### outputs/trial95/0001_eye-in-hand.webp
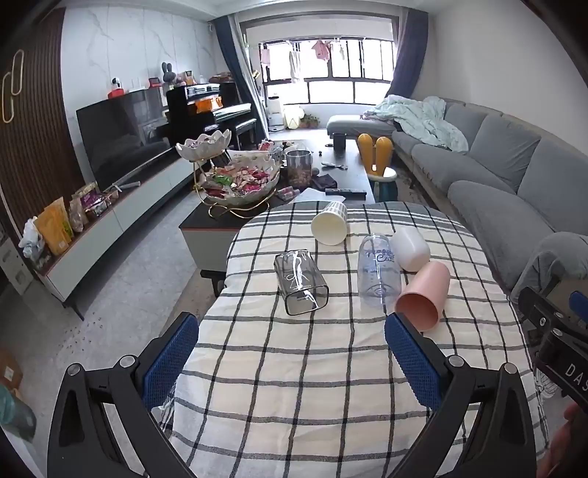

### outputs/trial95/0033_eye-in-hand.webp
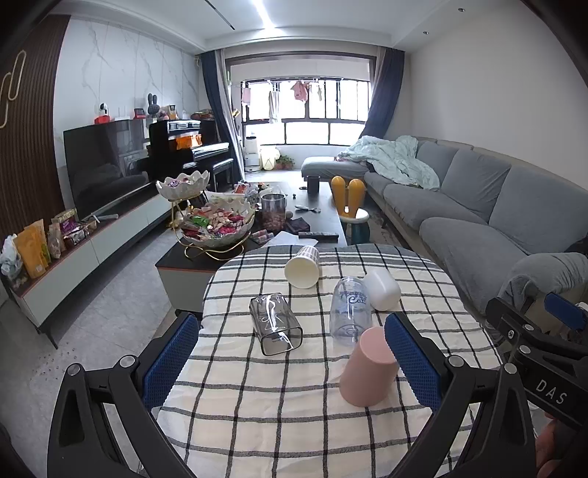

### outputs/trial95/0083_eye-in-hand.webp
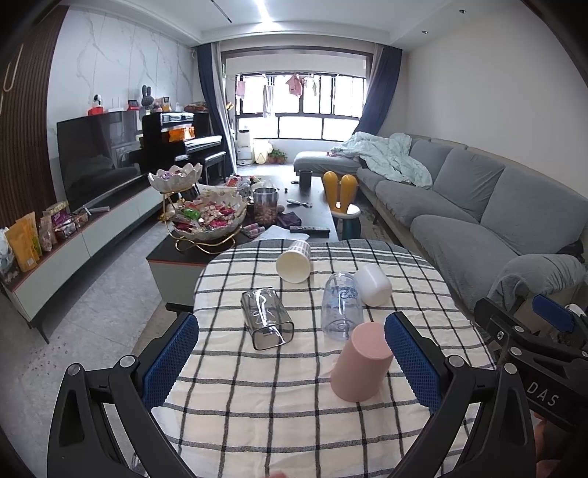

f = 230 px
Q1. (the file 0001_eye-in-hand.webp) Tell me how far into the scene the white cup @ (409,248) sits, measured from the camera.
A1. Approximately 37.1 cm.

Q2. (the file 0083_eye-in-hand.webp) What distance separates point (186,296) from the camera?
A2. 78.1 cm or so.

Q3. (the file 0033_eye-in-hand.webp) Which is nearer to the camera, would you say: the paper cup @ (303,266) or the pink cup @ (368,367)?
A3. It looks like the pink cup is nearer.

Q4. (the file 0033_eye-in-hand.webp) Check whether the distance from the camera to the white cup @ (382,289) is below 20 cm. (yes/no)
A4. no

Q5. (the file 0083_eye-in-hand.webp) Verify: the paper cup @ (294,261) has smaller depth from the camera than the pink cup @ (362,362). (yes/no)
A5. no

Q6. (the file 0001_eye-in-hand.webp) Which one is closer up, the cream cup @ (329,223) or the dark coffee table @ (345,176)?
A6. the cream cup

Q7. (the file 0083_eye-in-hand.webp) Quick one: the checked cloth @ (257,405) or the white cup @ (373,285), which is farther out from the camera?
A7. The white cup sits farther back.

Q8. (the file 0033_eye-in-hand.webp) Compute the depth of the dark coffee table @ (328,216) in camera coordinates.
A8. Maybe 111.2 cm.

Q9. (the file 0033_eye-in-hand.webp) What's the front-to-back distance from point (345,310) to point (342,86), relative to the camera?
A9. Roughly 326.6 cm.

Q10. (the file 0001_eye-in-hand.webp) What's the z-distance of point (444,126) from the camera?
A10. Maybe 157.4 cm.

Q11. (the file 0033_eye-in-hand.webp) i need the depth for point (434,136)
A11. It's roughly 219.4 cm from the lens.

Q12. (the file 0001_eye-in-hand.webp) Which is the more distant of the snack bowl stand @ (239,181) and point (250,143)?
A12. Farther: point (250,143)

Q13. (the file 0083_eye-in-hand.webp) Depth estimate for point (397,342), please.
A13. 9.2 cm from the camera.

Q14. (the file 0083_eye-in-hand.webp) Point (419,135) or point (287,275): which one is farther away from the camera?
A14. Point (419,135), by depth.

